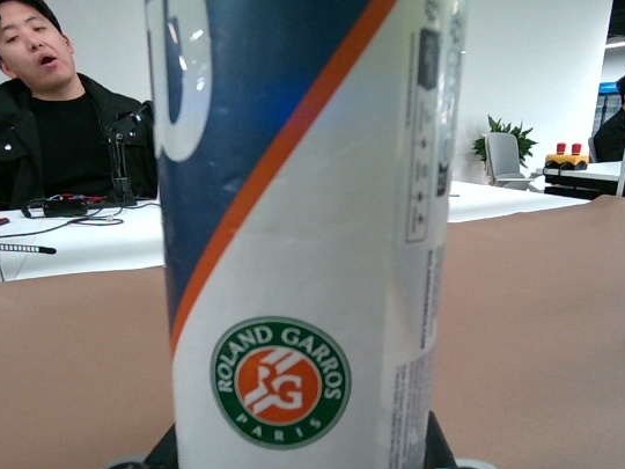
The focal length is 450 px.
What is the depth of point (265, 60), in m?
0.07
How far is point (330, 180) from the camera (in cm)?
8.2
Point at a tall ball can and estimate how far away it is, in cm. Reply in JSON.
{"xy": [306, 278], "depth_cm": 8.7}
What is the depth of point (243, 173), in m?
0.08
